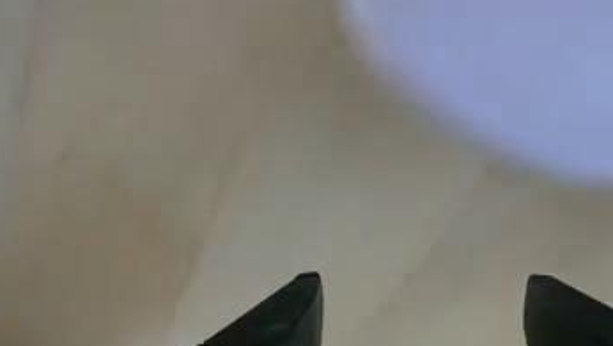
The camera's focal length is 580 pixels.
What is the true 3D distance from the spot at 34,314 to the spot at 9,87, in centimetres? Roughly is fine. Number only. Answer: 7
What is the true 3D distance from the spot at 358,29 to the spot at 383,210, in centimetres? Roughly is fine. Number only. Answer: 4
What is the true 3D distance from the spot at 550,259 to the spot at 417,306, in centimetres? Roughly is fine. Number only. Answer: 3
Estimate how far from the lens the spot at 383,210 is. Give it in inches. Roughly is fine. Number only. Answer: 5
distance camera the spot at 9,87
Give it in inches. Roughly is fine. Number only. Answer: 5
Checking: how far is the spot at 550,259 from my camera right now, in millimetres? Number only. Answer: 125
